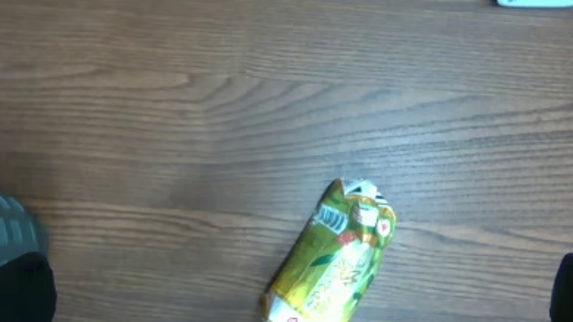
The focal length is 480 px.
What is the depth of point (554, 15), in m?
0.459
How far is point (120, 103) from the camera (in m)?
0.434
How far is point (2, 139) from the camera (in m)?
0.425
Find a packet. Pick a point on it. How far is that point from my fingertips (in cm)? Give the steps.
Where the fingertips would meet: at (291, 281), depth ≈ 9.5 cm
Packet: at (327, 272), depth ≈ 36.3 cm
Ahead = object depth - fingertip depth = 36.3 - 9.5 = 26.8 cm
Right of the fingertips ≈ 2.5 cm
Down from the fingertips ≈ 8.8 cm
Total distance = √(ahead² + right² + down²) = √(26.8² + 2.5² + 8.8²) = 28.3 cm
